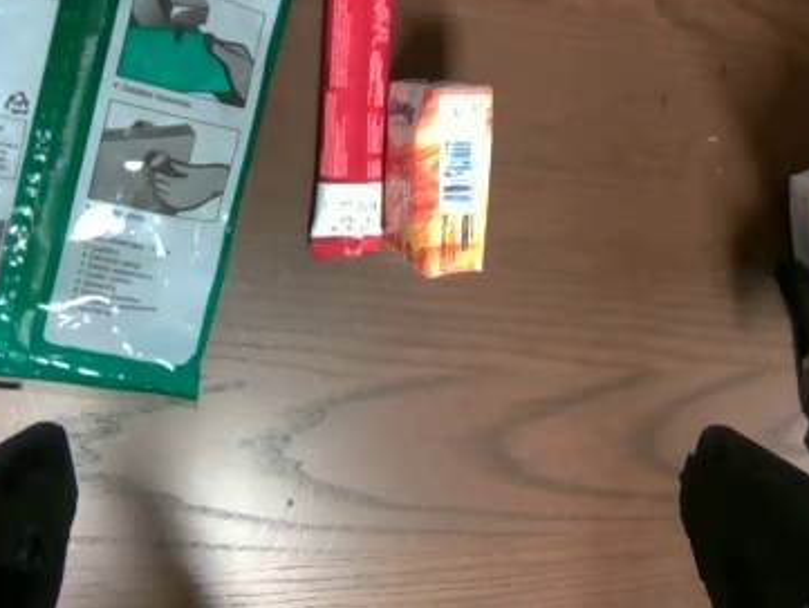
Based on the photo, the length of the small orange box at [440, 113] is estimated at 0.075 meters.
